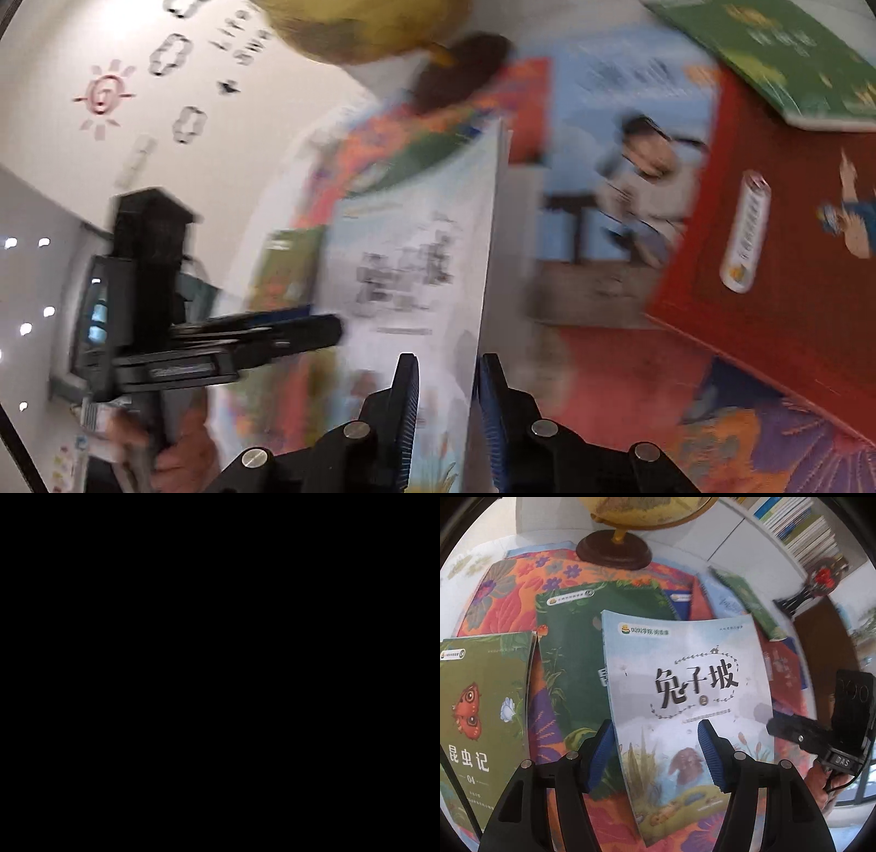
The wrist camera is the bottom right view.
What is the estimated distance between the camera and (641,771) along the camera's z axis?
0.405 feet

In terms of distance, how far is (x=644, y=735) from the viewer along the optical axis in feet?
0.426

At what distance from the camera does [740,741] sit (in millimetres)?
153

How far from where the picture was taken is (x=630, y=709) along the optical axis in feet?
0.425

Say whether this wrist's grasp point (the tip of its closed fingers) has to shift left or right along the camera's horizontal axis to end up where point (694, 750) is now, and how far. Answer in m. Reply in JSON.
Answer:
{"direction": "right", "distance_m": 0.035}

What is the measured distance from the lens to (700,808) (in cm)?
12.7

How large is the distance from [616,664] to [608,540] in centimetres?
23.7

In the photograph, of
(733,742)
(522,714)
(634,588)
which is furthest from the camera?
(634,588)

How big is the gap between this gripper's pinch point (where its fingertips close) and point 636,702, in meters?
0.023

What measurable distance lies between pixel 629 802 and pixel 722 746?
110 millimetres

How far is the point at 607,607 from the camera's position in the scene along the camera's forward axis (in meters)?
0.170

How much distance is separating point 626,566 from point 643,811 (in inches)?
12.16

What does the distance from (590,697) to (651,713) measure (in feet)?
0.180

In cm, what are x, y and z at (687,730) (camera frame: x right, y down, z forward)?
(2.7, 4.5, 14.1)

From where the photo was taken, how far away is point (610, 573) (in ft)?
0.627

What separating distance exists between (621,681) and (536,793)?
4.08 inches

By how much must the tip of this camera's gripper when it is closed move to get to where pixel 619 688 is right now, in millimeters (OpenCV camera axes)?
(-29, -27, 2)

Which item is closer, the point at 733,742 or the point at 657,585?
the point at 733,742

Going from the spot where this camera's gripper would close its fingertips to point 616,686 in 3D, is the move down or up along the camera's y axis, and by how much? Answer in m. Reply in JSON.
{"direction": "up", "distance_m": 0.028}

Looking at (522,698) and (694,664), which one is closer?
(522,698)

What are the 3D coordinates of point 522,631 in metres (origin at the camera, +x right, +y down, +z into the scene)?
(-0.139, -0.049, 0.128)

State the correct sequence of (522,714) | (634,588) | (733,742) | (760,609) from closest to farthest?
(522,714)
(733,742)
(634,588)
(760,609)

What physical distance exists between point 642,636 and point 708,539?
353 mm

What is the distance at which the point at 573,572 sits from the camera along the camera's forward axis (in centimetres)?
16.9

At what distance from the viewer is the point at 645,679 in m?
0.140

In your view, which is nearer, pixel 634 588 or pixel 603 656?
pixel 603 656

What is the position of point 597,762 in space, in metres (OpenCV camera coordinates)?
(-0.031, 0.044, 0.077)
